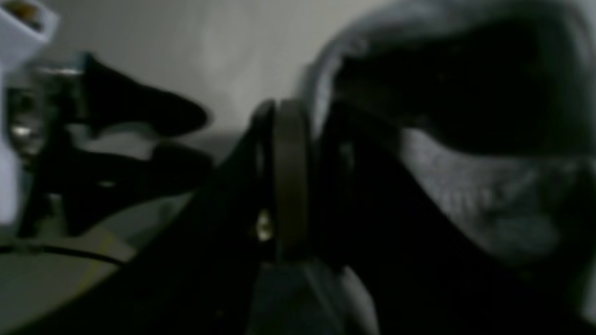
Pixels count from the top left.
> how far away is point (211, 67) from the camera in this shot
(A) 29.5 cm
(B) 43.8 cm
A
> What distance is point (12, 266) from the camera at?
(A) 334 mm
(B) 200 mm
A
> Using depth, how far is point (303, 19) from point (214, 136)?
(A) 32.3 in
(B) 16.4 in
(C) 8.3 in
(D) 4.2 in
D
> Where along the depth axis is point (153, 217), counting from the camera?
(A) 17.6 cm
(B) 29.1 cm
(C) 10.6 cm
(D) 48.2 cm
B
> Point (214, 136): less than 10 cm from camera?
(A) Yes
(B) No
B
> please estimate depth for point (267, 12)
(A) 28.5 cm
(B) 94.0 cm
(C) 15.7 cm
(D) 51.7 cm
A
